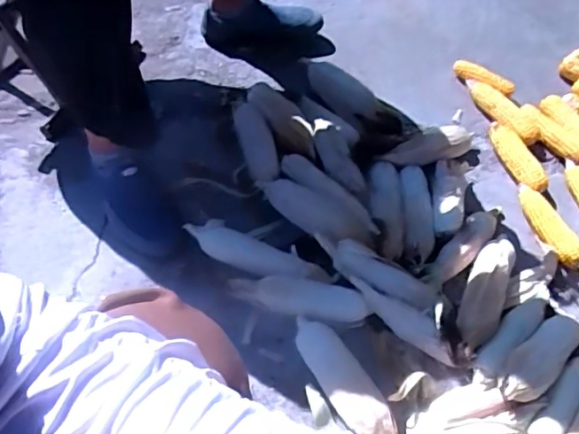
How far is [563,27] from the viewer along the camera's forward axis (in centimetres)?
143.4

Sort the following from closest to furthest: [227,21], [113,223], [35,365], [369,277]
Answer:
[35,365], [369,277], [113,223], [227,21]

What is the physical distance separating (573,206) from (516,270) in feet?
0.74

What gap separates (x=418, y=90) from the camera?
4.071 ft

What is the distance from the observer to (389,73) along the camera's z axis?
1247mm

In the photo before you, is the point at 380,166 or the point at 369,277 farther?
the point at 380,166

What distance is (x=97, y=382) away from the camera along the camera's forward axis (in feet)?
0.85

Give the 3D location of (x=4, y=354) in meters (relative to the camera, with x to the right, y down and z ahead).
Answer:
(-0.124, 0.060, 0.249)

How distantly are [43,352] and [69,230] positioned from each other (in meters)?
0.73

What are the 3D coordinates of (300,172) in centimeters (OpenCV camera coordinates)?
(1.9, -7.9, 98.9)

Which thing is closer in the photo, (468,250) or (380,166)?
(468,250)

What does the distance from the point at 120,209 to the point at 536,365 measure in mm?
682

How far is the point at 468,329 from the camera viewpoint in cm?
80.7

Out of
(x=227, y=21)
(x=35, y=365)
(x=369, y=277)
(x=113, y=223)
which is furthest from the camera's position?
(x=227, y=21)

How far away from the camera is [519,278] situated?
0.93 m

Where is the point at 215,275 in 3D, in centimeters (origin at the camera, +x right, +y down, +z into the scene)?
(-11.6, 9.1, 87.7)

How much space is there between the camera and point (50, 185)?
0.98m

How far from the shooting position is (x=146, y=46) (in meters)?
1.25

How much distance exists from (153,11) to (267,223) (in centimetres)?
69.7

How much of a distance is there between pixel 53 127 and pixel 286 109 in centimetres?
43.0

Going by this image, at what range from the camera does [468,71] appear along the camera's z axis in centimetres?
123.5

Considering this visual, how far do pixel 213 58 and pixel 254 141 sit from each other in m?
0.29

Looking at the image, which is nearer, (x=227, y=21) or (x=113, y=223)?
(x=113, y=223)
